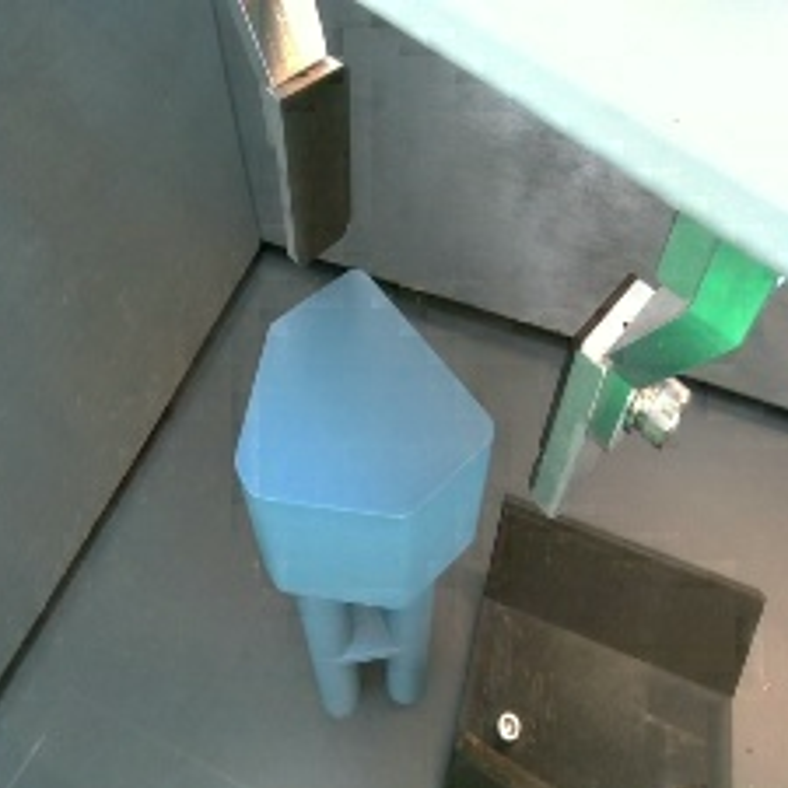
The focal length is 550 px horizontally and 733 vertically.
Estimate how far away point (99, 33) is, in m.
0.32
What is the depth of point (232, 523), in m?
0.30
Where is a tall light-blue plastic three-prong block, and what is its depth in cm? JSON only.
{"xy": [362, 460], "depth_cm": 13.9}
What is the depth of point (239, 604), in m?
0.28
